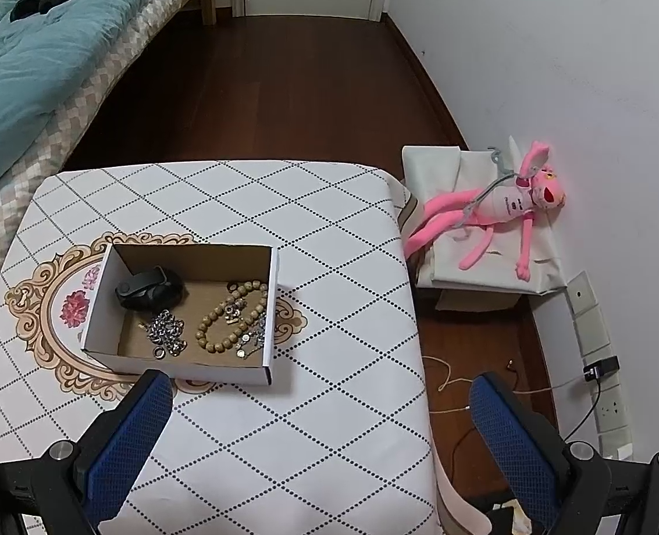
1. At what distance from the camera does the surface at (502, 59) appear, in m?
~0.828 m
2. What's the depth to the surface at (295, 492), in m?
~0.284 m
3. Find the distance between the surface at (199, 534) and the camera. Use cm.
~24.9 cm
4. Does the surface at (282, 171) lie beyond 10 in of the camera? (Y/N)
Y
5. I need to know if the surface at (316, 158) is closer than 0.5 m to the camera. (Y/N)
N
